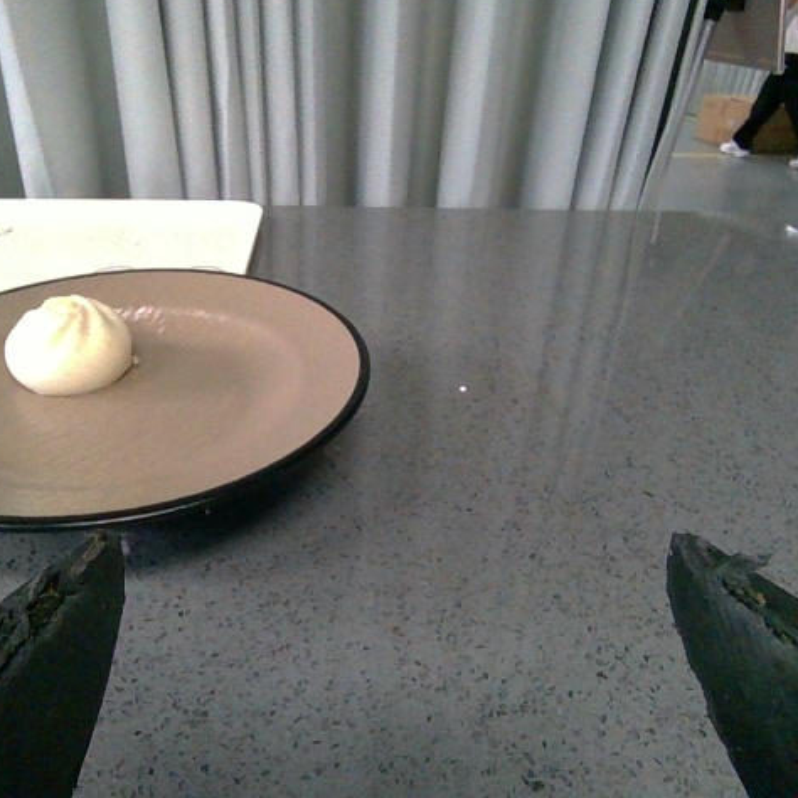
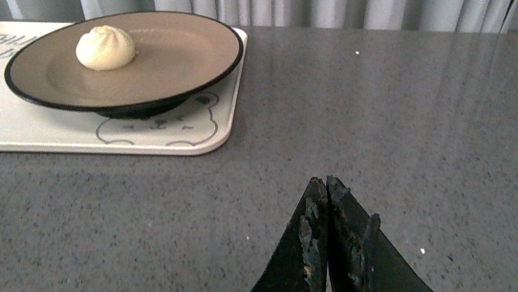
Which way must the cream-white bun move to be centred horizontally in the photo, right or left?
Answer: Right.
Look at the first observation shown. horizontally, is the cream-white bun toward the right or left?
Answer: Left.
